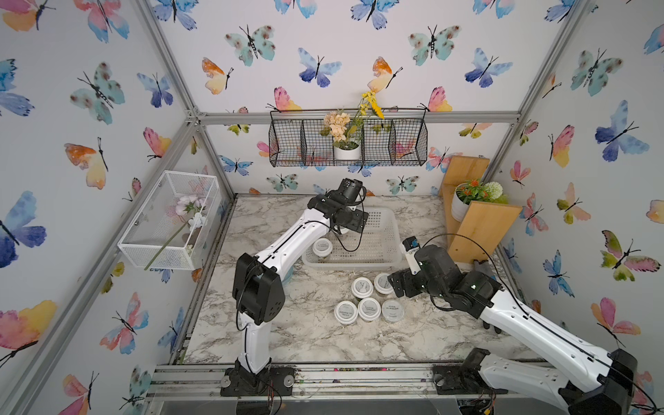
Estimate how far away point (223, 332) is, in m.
0.846
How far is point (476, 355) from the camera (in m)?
0.679
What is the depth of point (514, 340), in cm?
83.0
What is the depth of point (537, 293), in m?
0.943
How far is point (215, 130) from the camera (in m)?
1.019
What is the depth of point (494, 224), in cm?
84.5
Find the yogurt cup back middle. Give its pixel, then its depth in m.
(361, 287), 0.871 m
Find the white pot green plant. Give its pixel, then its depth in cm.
(464, 193), 94.3 cm
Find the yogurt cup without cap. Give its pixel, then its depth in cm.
(392, 310), 83.8 cm
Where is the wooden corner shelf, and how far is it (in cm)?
(483, 228), 85.8 cm
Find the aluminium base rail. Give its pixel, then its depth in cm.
(293, 381), 74.7 cm
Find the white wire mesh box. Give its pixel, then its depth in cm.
(177, 221), 75.2 cm
